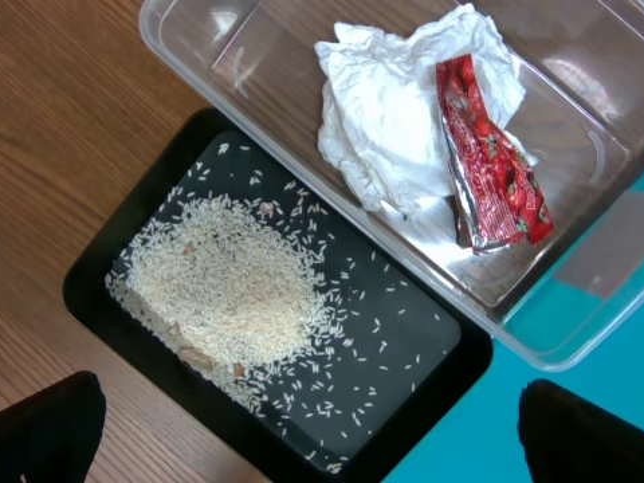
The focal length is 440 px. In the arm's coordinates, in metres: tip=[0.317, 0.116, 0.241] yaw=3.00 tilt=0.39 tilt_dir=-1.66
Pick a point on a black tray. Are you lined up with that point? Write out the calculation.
Black tray: at (420, 352)
Going straight down, the gripper lands at: (320, 265)
Gap right in the image ≈ 0.080 m
Gap up in the image ≈ -0.068 m
Image right, in the arm's axes = (cos(yaw), sin(yaw)) = (cos(3.00), sin(3.00)) = (-0.990, 0.141)
Image up, in the arm's axes = (-sin(yaw), cos(yaw)) = (-0.141, -0.990)
Move = gap right * image right + gap up * image up = 0.080 * (-0.990, 0.141) + (-0.068) * (-0.141, -0.990) = (-0.070, 0.079) m
Goal = tip + move = (0.317, 0.116) + (-0.070, 0.079) = (0.247, 0.195) m
Distance to move = sqrt((-0.070)^2 + 0.079^2) = 0.106 m
Lined up (within 0.02 m)? 0.106 >= 0.02, so no
